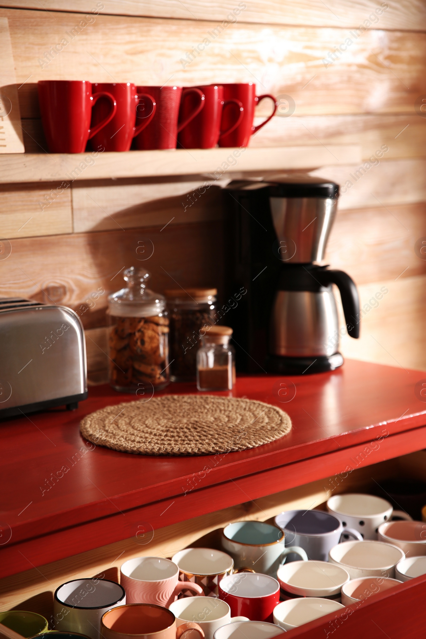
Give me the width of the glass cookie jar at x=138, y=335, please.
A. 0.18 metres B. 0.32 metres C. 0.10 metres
C
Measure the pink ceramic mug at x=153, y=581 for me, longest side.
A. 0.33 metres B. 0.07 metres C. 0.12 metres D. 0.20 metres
C
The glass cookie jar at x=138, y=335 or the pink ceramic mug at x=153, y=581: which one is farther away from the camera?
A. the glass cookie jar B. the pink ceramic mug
A
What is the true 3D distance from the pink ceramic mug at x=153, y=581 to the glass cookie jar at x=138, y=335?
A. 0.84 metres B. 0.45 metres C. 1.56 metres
B
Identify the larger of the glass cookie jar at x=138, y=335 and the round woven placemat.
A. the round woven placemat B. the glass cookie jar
A
